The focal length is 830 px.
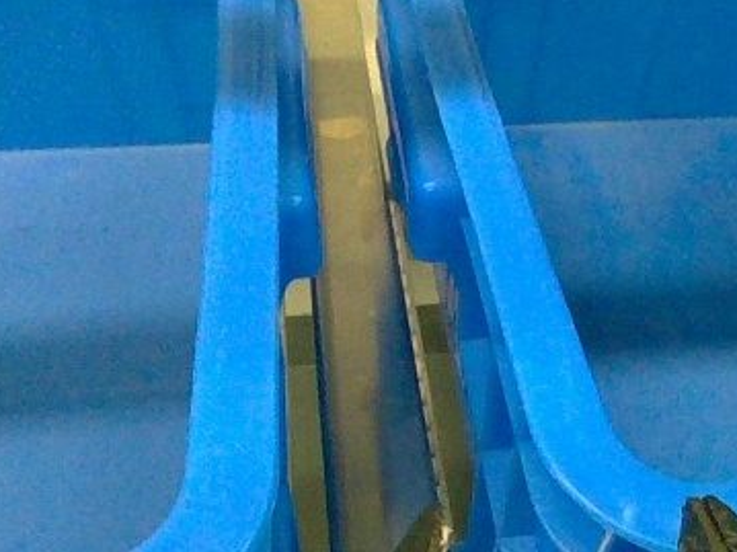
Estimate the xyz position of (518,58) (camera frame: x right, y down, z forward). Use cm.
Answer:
(7.6, -10.9, 41.9)

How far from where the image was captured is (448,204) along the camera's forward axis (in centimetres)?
20.4

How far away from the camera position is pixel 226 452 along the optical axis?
0.14 m

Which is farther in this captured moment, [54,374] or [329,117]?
[329,117]

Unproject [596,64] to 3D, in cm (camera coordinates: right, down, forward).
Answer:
(11.8, -11.0, 42.7)

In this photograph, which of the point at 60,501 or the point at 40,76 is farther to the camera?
the point at 40,76

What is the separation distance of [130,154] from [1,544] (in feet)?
0.66

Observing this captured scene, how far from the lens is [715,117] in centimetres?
46.1

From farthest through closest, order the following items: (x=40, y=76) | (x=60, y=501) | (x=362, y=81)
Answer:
1. (x=362, y=81)
2. (x=40, y=76)
3. (x=60, y=501)

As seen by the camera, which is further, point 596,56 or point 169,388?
point 596,56

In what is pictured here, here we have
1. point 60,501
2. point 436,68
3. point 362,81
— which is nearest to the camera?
point 436,68

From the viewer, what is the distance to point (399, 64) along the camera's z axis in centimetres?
24.2

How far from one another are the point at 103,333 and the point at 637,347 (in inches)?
9.16

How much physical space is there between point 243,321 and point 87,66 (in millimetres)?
286

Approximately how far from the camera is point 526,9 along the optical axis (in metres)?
0.40

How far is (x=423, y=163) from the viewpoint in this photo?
0.690 feet

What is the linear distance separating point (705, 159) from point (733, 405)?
0.16 m

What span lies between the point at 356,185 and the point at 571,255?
0.11 metres

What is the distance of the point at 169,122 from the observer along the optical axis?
43.3cm

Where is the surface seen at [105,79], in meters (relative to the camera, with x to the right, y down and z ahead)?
(-0.118, -0.090, 0.413)

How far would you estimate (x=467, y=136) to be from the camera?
0.20 meters

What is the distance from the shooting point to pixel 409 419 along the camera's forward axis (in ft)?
1.06

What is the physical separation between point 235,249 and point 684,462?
0.751 ft
